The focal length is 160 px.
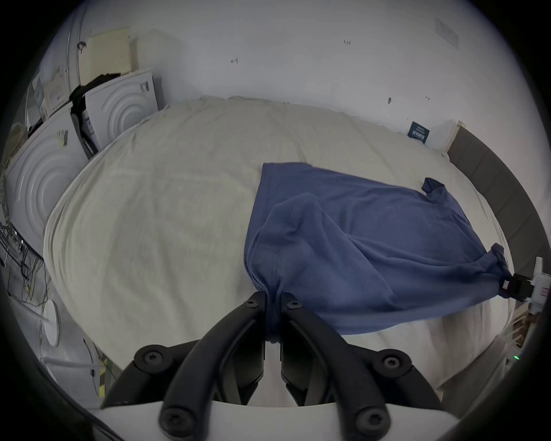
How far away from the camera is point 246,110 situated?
0.566 meters

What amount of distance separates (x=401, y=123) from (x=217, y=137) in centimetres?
113.2

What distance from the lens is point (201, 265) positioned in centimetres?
18.1

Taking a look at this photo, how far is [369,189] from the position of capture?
0.270 metres

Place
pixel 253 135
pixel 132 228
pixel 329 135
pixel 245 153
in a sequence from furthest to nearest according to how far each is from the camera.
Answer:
1. pixel 329 135
2. pixel 253 135
3. pixel 245 153
4. pixel 132 228

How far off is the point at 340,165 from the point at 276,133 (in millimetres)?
198

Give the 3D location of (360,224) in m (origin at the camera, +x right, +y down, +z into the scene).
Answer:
(0.126, 0.005, 0.222)

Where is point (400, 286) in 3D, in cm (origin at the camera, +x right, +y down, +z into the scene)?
(16.3, 8.6, 16.2)

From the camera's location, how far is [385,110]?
715 millimetres

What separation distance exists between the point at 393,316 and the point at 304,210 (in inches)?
7.01

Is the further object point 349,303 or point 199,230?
point 199,230

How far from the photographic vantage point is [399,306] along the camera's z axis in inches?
5.81

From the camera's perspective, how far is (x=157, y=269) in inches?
6.68

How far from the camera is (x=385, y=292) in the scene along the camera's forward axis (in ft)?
0.498

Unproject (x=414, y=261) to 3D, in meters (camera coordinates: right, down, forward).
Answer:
(0.209, 0.060, 0.184)

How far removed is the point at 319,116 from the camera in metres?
0.587

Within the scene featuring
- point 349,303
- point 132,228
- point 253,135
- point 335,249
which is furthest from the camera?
point 253,135

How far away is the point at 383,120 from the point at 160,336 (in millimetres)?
1305

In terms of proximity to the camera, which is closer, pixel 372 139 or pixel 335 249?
pixel 335 249

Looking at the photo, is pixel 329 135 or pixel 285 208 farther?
pixel 329 135

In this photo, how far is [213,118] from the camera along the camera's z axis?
0.489m

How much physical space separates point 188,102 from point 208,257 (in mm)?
1039

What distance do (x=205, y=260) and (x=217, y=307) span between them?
0.059m
